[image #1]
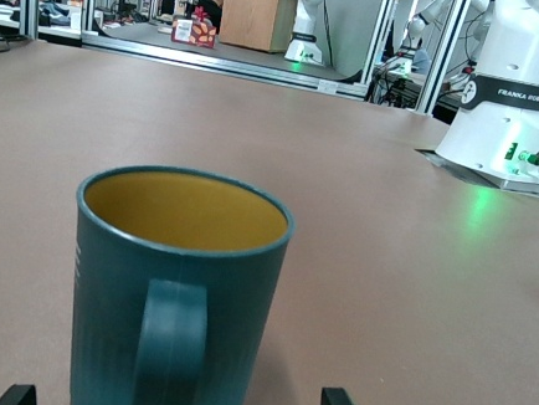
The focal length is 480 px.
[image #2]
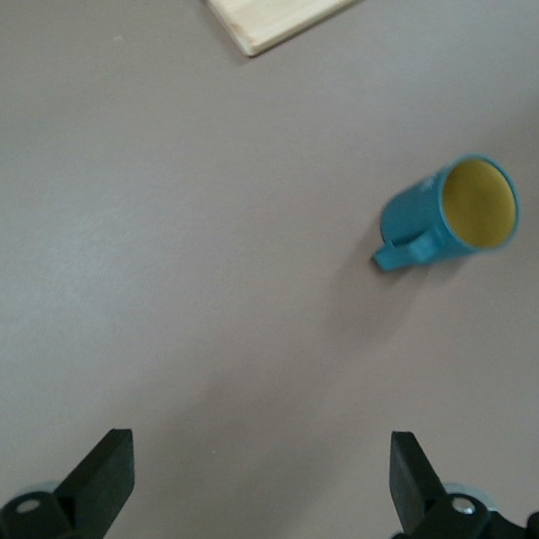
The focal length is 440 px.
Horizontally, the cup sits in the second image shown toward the right.
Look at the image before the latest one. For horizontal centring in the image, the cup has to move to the right.
